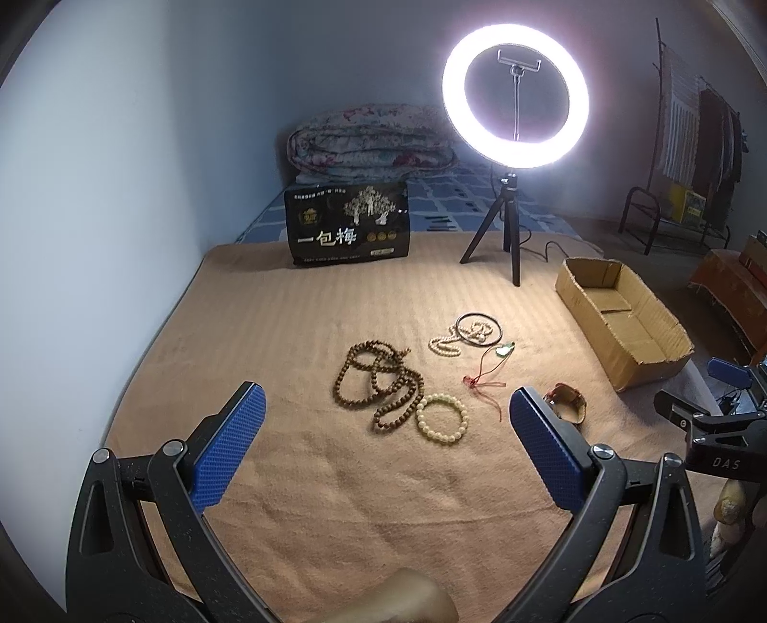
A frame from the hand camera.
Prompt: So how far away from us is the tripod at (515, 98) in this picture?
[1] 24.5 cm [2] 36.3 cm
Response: 2

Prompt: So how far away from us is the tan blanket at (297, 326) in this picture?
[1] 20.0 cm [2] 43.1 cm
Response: 2

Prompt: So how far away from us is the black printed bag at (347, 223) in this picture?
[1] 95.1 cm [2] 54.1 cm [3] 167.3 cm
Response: 2

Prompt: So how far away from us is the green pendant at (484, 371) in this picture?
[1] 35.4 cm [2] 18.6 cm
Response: 1

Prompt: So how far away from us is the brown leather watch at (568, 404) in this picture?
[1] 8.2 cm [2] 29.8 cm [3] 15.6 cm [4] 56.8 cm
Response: 2

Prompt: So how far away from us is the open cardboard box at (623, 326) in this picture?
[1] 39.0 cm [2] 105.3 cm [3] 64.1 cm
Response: 1

